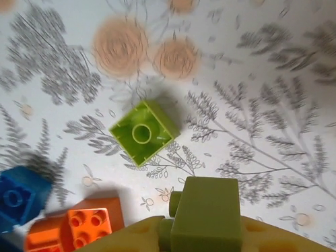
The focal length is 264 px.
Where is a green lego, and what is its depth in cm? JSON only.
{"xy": [204, 225], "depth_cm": 7.3}
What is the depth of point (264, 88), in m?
0.17
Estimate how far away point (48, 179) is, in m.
0.21
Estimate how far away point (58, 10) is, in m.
0.19
